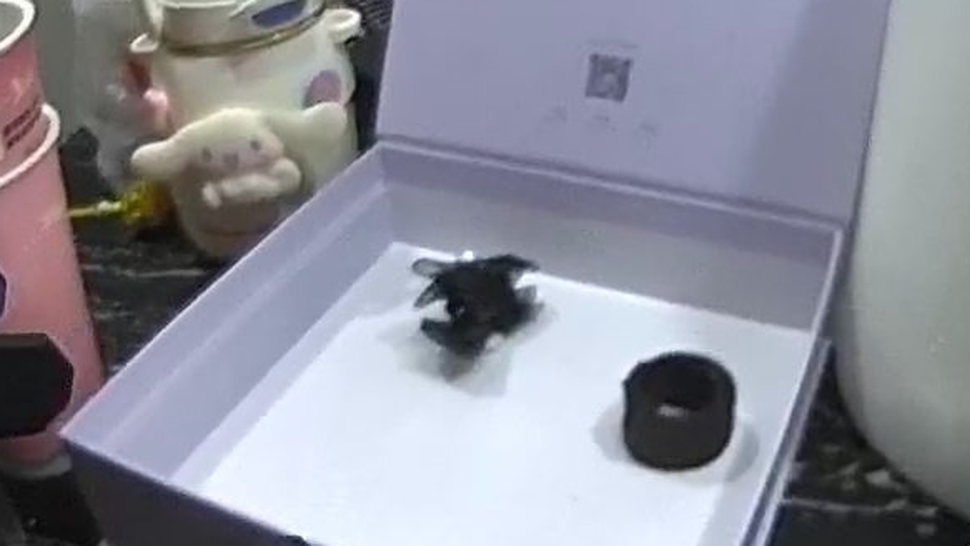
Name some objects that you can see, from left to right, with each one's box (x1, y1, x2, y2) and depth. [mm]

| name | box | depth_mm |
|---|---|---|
| black plastic part | [414, 253, 537, 363] | 424 |
| black ring | [622, 353, 735, 471] | 396 |

